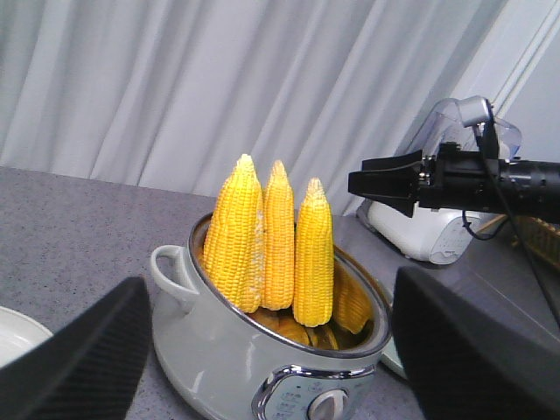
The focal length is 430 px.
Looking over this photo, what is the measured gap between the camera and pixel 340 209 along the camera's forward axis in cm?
107.4

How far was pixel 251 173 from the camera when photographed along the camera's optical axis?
1.489 ft

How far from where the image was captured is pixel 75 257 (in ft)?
1.794

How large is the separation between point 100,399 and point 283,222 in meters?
0.443

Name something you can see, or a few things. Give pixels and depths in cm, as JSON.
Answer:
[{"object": "white appliance", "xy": [420, 231], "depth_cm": 96.3}, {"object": "pot", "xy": [220, 351], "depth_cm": 37.9}]

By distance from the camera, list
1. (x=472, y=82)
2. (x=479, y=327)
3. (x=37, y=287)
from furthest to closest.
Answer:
(x=472, y=82) → (x=37, y=287) → (x=479, y=327)

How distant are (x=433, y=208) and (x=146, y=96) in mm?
487

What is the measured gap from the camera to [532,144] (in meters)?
1.329

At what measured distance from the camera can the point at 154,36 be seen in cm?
64.8

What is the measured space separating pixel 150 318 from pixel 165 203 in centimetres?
67.1

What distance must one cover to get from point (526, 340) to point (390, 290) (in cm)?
79.2

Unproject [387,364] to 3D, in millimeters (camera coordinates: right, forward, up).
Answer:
(163, 599, -237)

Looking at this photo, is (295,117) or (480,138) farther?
(295,117)

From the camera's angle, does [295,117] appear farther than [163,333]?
Yes

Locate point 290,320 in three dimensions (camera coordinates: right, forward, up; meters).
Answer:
(0.027, 0.543, -0.161)

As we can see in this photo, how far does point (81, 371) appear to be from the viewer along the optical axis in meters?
0.077

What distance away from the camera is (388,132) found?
100.8cm

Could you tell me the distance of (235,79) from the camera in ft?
2.491
